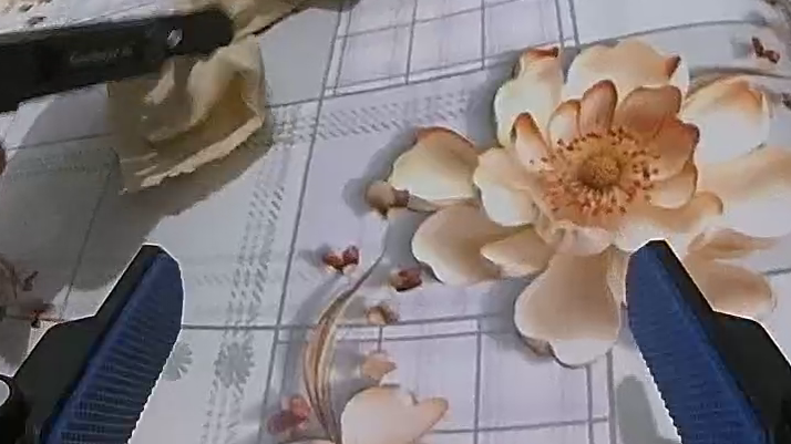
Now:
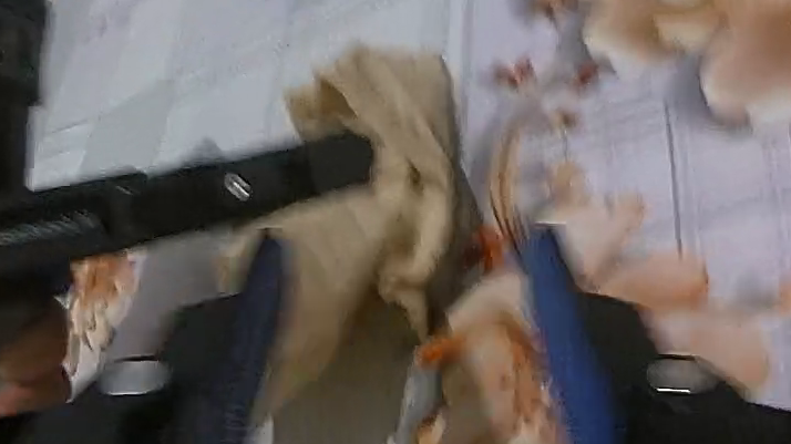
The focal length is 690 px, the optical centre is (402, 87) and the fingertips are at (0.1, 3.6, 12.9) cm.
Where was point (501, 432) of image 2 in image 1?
out of view
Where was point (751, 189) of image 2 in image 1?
[545, 414]
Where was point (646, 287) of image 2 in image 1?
out of view
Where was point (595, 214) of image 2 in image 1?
[400, 404]
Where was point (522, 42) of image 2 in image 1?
[352, 232]
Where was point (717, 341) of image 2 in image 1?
out of view
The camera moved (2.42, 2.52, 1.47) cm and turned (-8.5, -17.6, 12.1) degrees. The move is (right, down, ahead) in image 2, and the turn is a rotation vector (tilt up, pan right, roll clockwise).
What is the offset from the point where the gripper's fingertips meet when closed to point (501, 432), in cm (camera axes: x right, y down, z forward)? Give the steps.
Same point in image 1: out of view, so can't triangulate
Depth ~ 15.8 cm
Right of the camera ~ 2.5 cm
Down from the camera ~ 8.8 cm
From the fingertips = (right, down, depth) - fingertips = (2.5, 8.8, 15.8) - (0.1, 3.6, 12.9) = (2.4, 5.2, 2.9) cm
Between the fingers? no
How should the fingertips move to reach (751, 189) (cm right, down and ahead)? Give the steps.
Same point in image 1: (545, 414)
Lens distortion: too large to triangulate
Depth ~ 14.5 cm
Right of the camera ~ 8.1 cm
Down from the camera ~ 2.4 cm
From the fingertips = (right, down, depth) - fingertips = (8.1, 2.4, 14.5) - (0.1, 3.6, 12.9) = (8.0, -1.2, 1.6) cm
Between the fingers? no
